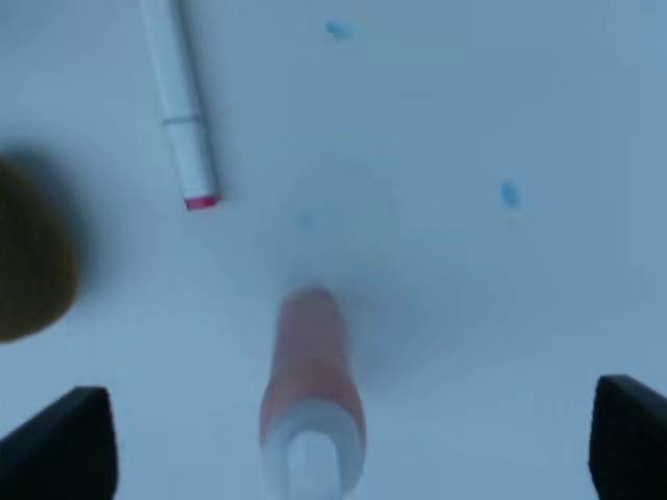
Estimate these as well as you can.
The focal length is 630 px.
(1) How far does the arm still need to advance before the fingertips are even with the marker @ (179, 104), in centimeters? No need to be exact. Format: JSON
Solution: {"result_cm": 16}
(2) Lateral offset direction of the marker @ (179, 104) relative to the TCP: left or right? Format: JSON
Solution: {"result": "left"}
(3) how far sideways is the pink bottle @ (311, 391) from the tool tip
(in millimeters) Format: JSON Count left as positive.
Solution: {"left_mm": 11}
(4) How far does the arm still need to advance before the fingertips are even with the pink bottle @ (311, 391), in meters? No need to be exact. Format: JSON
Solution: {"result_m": 0.06}
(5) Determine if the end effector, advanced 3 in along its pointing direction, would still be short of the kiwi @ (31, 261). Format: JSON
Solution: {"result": true}
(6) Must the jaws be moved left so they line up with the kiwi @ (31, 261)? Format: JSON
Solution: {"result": true}
